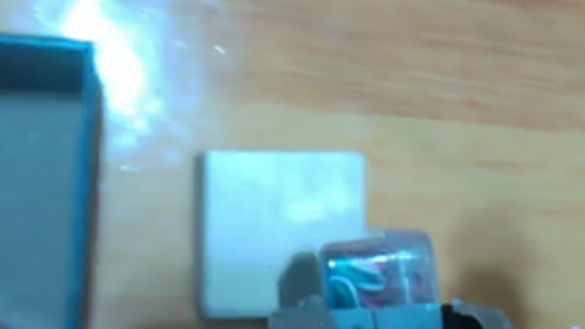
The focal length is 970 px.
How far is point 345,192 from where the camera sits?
0.972ft

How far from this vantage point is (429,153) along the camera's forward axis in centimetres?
35.4

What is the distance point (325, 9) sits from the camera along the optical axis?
1.143 feet

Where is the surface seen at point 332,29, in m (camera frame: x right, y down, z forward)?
(0.014, -0.049, 0.349)

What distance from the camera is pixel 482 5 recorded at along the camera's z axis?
1.179ft

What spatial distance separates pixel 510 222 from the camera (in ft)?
1.176

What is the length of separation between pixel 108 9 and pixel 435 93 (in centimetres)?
12.1

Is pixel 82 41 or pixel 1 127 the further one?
pixel 1 127

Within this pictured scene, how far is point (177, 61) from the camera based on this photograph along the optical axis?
338 millimetres

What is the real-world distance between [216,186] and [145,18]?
0.080 m

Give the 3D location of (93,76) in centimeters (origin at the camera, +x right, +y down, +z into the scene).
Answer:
(-5.4, -2.4, 26.3)

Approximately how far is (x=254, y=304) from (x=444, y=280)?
9.1 cm

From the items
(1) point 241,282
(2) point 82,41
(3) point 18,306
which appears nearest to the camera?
(2) point 82,41

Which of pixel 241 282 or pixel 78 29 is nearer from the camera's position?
pixel 241 282

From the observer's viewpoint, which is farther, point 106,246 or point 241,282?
point 106,246

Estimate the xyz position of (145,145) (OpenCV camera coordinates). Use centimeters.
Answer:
(-5.1, -0.7, 33.5)

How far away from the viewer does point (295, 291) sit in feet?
0.959

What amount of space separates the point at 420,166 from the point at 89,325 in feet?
0.423

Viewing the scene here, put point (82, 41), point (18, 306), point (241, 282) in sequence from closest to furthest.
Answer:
point (82, 41)
point (241, 282)
point (18, 306)

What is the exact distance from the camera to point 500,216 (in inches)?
14.09

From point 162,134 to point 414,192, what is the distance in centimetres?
9.2

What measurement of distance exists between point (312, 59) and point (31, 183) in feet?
0.354

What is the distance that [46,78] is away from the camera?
0.316 m
